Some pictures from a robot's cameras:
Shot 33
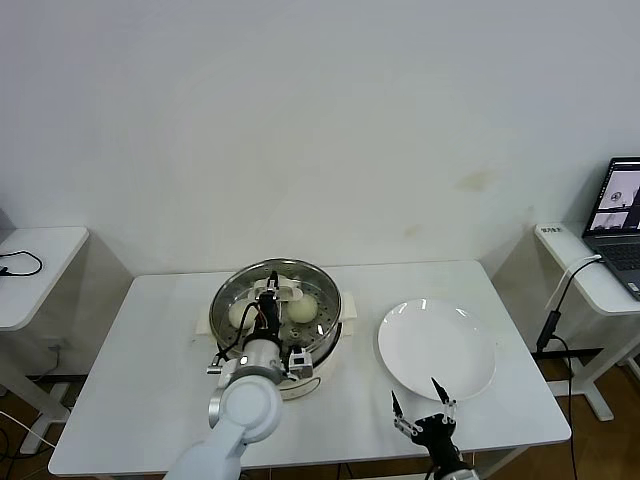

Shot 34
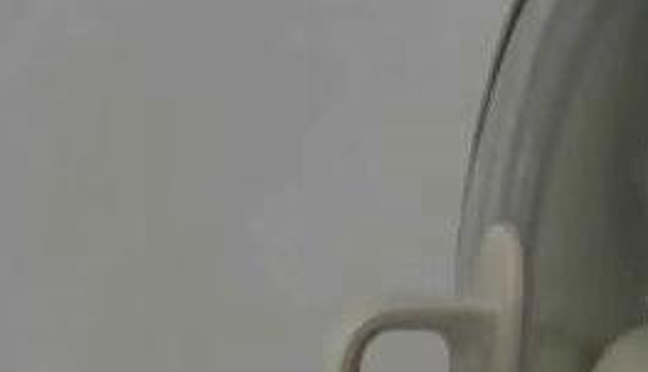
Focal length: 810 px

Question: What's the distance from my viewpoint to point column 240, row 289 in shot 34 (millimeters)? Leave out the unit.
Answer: 495

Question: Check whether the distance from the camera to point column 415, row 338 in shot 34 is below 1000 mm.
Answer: Yes.

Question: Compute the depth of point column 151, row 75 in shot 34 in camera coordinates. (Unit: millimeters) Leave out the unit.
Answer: 491

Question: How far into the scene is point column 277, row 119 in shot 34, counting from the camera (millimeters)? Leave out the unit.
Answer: 498

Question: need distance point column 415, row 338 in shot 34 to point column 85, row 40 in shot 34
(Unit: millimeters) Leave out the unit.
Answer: 271

